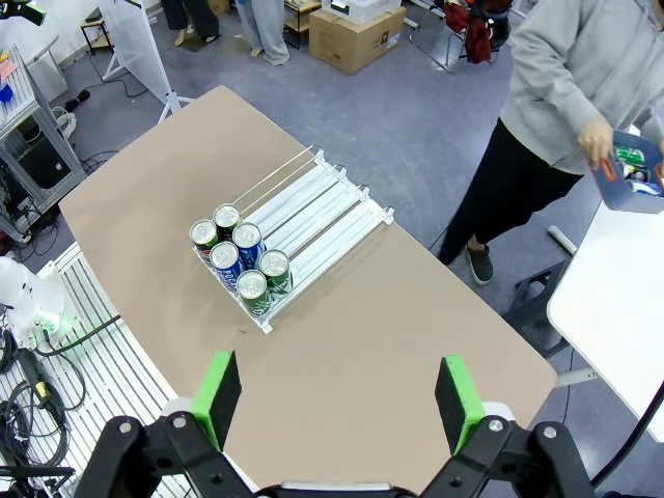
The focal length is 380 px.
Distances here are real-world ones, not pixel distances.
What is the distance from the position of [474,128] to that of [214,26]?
1984 mm

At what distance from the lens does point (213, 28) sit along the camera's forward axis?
228.9cm

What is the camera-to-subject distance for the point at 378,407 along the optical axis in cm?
67.5

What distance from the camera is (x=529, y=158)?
954 millimetres

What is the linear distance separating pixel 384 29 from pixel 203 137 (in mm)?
1851

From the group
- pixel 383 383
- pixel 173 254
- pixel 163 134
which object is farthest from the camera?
pixel 163 134

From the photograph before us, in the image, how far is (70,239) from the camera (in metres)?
1.723

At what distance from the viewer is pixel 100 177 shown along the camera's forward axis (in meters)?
0.858

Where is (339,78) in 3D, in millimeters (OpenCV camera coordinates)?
(56, -1187, 2269)

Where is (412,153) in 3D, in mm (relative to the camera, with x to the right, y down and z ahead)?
(464, -604, 2049)

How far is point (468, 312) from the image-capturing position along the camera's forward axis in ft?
2.498

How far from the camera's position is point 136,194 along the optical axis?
0.841m

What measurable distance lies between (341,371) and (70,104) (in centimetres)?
272.1

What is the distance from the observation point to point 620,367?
0.718 m

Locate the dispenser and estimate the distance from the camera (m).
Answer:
(316,203), 0.842 m

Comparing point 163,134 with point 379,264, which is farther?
point 163,134

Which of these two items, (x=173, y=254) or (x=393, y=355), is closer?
(x=393, y=355)

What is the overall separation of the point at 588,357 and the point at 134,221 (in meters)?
1.146
